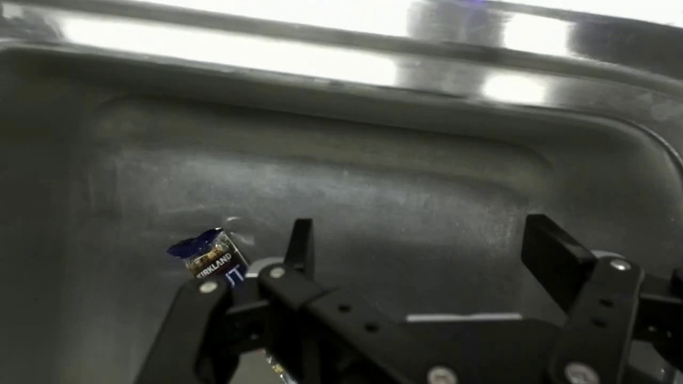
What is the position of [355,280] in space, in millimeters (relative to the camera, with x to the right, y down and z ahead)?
(8, 73, 305)

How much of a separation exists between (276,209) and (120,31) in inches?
6.35

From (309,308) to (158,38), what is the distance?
141 mm

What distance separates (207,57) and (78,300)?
9.49 inches

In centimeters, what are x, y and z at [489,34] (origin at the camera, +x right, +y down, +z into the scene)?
(6.0, -6.4, 16.2)

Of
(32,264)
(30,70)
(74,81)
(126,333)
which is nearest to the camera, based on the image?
(30,70)

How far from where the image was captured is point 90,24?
0.168m

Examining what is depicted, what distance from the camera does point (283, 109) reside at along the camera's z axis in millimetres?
251

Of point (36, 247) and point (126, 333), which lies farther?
point (126, 333)

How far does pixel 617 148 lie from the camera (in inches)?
7.44

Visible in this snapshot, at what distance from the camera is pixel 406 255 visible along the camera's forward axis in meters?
0.302

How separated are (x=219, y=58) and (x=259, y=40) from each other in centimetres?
2.0

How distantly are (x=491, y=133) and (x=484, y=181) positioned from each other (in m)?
0.059

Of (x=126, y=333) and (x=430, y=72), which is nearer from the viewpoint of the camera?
(x=430, y=72)

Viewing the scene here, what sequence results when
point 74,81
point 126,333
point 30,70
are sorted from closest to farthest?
point 30,70, point 74,81, point 126,333

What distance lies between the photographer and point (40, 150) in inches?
9.51

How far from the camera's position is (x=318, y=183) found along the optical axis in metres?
0.296

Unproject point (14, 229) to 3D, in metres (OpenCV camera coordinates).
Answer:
(-0.198, 0.025, 0.233)

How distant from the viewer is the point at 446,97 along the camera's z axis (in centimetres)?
17.2

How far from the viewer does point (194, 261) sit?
0.288 m

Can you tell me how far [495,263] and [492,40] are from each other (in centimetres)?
19.0

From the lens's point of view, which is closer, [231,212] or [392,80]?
[392,80]

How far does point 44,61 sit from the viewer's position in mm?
185
